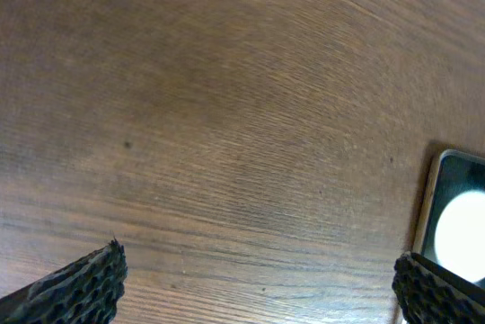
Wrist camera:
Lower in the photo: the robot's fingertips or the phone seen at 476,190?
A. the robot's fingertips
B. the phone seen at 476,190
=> A
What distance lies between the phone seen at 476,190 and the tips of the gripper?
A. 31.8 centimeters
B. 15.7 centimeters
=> B
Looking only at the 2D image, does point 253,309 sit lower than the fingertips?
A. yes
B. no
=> A
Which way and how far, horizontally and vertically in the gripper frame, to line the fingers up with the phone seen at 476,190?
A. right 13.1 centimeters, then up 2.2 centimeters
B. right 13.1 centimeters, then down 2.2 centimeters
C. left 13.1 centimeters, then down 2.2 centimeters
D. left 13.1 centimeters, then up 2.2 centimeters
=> B
